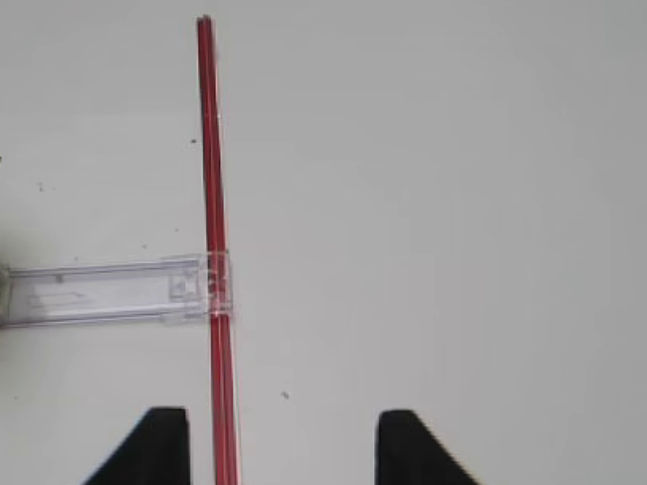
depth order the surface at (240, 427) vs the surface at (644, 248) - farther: surface at (644, 248)
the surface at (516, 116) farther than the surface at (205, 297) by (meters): 0.091
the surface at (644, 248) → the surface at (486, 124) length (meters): 0.118
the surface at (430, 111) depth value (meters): 0.489
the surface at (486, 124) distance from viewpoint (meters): 0.484
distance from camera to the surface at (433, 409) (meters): 0.368
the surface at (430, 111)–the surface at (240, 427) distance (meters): 0.238
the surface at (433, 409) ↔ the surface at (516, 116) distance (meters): 0.209
